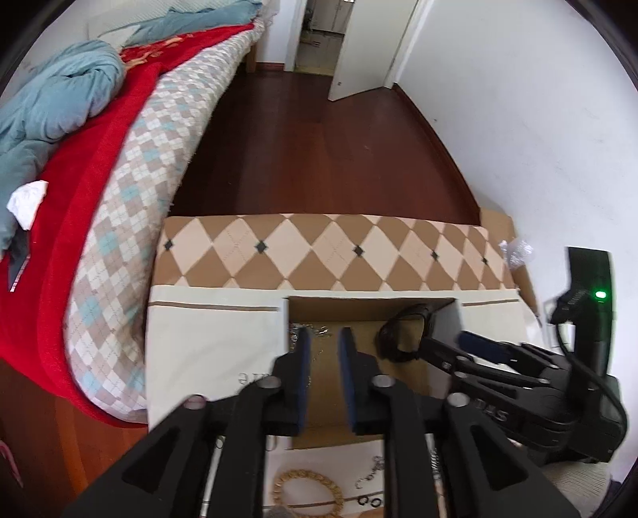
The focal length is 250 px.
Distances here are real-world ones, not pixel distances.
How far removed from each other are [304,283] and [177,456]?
242 millimetres

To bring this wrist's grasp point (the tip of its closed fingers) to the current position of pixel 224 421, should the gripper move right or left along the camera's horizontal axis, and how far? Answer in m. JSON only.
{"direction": "left", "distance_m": 0.029}

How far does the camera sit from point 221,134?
100.8 centimetres

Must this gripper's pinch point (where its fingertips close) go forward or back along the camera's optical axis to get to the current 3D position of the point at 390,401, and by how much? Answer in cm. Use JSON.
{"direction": "back", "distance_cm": 6.5}

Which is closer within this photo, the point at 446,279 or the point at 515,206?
the point at 446,279

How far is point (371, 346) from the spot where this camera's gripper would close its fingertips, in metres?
0.151

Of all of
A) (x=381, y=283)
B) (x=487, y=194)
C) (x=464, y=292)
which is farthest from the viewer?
(x=487, y=194)

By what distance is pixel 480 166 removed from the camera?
97.2 cm

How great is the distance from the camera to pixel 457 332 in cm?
22.2

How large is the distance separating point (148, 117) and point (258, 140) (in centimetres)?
77.1

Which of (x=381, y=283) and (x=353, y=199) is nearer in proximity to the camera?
(x=381, y=283)

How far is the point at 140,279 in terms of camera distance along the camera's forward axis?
267 mm

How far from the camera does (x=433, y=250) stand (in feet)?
1.113

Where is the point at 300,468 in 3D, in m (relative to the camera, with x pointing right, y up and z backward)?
(-0.022, -0.203, -0.189)

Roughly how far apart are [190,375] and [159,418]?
0.066 meters

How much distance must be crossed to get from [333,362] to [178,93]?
63.6cm

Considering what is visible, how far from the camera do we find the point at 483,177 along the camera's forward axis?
964 mm

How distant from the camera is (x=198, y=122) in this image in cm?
42.0

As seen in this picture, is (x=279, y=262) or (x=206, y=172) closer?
(x=279, y=262)

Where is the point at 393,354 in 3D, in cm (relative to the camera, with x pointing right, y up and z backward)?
(7.9, -9.1, -24.8)

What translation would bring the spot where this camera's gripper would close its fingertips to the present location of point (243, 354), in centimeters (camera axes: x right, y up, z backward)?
(-7.9, -5.1, -10.2)

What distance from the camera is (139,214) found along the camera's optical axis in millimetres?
275

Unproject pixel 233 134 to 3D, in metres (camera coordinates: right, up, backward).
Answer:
(-0.434, 0.669, -1.018)

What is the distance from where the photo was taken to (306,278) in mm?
282

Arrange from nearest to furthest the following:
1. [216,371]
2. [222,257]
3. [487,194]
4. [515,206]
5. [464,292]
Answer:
[216,371] → [222,257] → [464,292] → [515,206] → [487,194]

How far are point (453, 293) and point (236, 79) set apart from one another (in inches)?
76.97

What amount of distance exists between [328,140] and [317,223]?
99.8cm
